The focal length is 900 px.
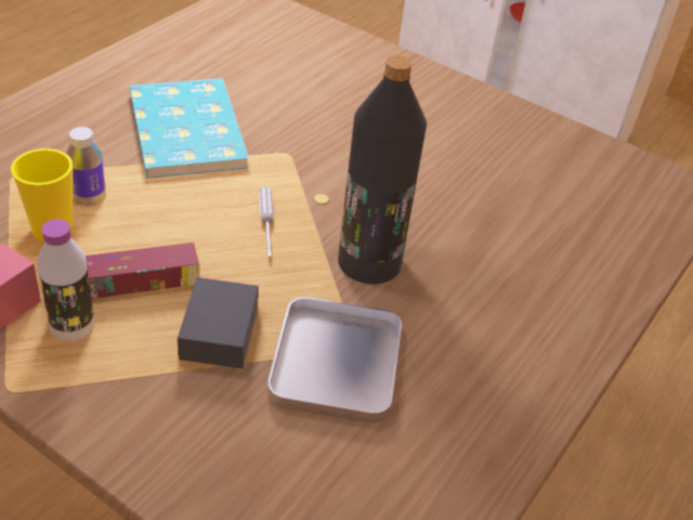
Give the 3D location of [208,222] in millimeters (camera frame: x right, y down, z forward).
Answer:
(-194, -53, 1268)

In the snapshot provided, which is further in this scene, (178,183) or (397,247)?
(178,183)

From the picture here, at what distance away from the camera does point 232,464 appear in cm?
98.1

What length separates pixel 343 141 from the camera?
1443mm

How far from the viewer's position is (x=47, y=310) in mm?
1065

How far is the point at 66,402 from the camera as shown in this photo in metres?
1.021

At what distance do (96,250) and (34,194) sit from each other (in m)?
0.115

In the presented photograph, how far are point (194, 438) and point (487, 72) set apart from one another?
1667 millimetres

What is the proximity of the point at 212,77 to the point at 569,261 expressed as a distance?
0.683 meters

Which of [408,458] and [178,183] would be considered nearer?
[408,458]

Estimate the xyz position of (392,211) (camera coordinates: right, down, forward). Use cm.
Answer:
(5.7, -6.0, 112.5)

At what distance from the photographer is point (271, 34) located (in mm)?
1673

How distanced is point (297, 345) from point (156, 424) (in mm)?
200

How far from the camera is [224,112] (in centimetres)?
143.7

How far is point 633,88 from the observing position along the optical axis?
2371mm

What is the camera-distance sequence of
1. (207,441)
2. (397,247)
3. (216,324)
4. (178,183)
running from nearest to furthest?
(207,441) → (216,324) → (397,247) → (178,183)

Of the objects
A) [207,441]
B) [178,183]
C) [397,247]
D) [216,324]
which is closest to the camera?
[207,441]

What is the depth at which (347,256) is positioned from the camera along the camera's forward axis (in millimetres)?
1195

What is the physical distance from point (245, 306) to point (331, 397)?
155 mm

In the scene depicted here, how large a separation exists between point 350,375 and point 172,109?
58.3cm

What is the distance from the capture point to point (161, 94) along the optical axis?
4.783 ft

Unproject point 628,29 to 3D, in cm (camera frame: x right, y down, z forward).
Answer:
(70.7, -57.7, 228.4)

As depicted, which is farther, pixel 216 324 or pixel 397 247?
pixel 397 247
